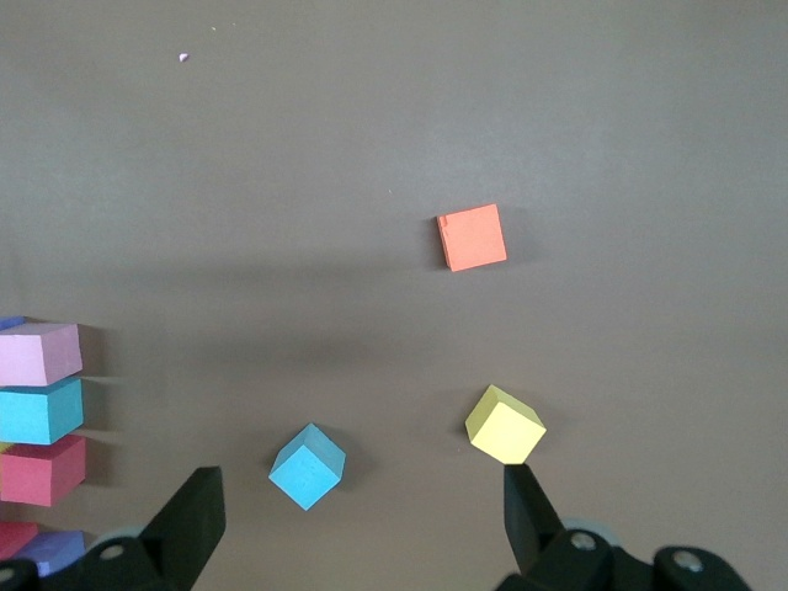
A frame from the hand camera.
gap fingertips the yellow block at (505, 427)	39.7 cm
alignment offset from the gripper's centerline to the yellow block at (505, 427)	right by 13.5 cm, down by 12.7 cm
